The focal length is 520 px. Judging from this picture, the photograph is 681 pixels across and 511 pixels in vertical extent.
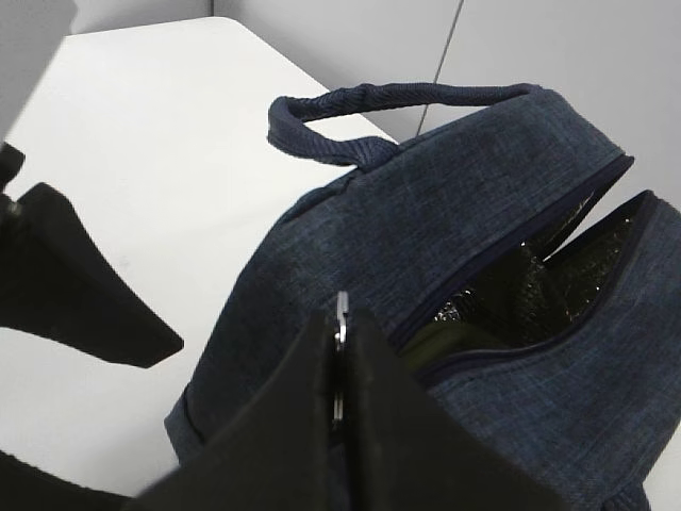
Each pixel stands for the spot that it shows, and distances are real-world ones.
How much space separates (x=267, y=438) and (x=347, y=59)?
0.64 m

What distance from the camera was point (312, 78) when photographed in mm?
653

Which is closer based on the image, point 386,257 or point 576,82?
point 386,257

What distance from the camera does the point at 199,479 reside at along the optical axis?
0.201 ft

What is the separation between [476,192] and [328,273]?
66mm

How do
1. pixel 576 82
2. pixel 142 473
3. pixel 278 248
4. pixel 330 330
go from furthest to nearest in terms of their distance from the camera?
pixel 576 82, pixel 142 473, pixel 278 248, pixel 330 330

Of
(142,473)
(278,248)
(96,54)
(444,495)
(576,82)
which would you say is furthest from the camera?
(96,54)

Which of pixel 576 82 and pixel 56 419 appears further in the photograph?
pixel 576 82

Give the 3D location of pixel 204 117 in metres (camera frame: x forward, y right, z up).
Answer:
(0.548, -0.144, 0.124)

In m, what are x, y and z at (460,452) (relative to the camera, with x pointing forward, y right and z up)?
(0.067, 0.015, -0.028)

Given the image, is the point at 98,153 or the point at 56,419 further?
the point at 98,153

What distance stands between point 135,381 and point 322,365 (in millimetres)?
271

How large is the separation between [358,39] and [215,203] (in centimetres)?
30.2

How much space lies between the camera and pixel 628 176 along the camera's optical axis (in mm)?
445

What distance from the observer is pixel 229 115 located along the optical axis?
55.9 cm

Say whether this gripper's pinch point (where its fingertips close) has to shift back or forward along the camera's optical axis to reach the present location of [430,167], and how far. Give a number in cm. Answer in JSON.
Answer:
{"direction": "forward", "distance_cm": 6.1}

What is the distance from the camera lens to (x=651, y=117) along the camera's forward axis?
1.363 ft

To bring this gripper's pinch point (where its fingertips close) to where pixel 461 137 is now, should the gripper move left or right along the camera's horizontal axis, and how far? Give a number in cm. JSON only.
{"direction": "right", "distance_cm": 4.4}

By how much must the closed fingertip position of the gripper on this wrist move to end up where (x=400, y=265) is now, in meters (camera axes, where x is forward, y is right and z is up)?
(0.049, 0.020, 0.016)

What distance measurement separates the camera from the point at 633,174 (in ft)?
1.45

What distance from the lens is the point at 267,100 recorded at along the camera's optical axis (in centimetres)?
59.6

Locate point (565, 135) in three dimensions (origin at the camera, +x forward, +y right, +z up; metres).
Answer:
(0.214, 0.091, 0.041)

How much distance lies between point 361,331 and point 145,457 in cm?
24.3

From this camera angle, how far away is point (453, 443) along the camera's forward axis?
0.07 metres

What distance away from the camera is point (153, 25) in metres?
0.72

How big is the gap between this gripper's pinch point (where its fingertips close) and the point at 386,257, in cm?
5.3
